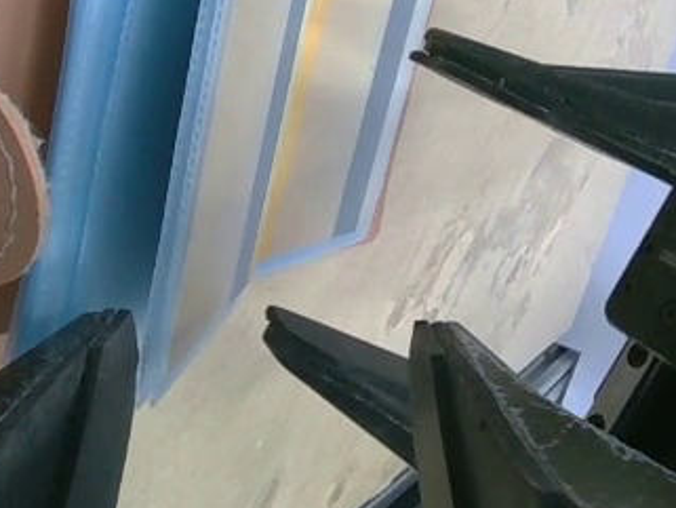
Give me the range from the camera to the spot at (316, 15). -> 200 mm.
delta depth the spot at (405, 492) vs the spot at (97, 473)? -> 341 mm.
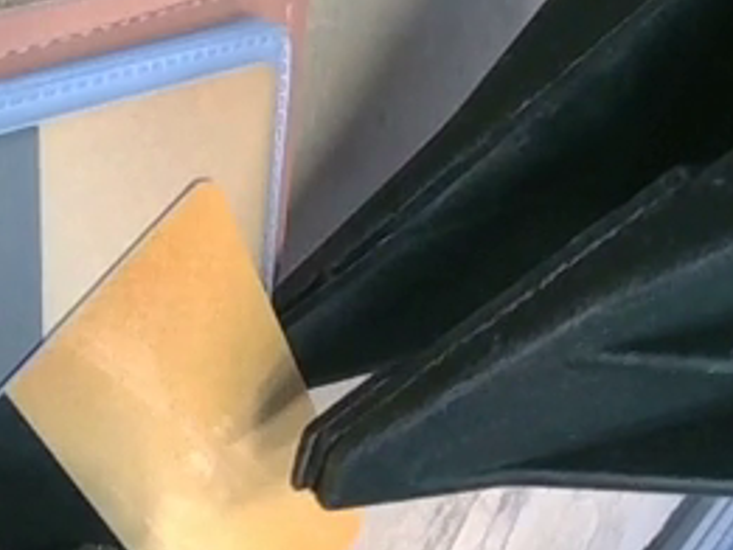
Give me the range from the camera to the spot at (560, 96). -> 166 mm.
delta depth the spot at (571, 46) vs the spot at (35, 399)? -> 38 mm.
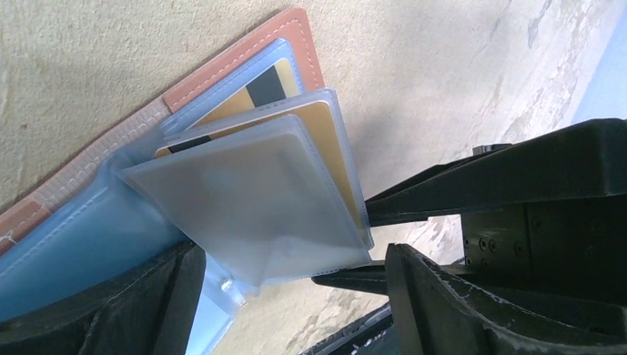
Give me the range from the camera to the spot at (464, 40). -> 250 mm.
delta depth the spot at (338, 351) vs the spot at (1, 100)? -> 216 mm.
